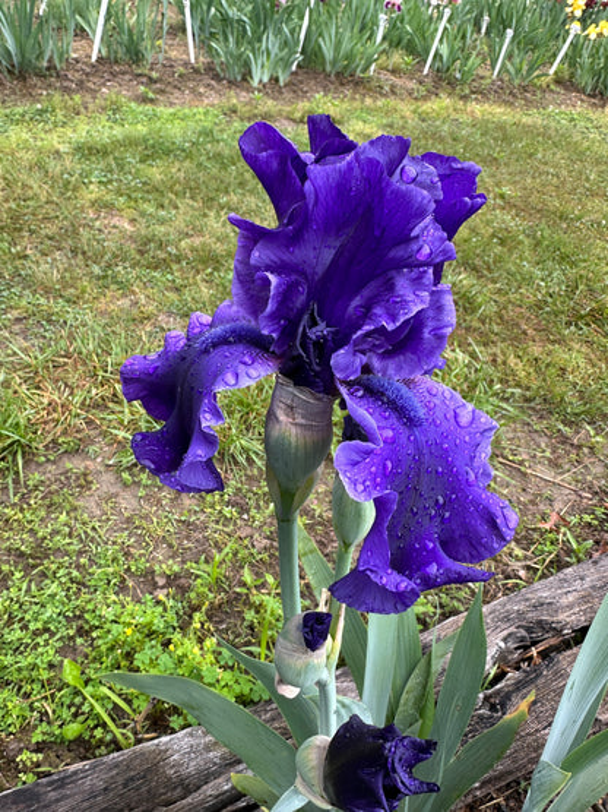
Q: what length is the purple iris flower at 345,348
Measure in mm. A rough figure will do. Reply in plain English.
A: Estimated 157 millimeters.
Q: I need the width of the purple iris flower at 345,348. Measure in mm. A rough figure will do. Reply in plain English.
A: 105 millimeters, roughly.
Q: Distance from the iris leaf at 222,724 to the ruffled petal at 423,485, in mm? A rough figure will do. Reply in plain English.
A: About 156 millimeters.
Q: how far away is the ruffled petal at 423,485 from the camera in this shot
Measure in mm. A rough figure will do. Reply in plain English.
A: The depth is 313 millimeters.
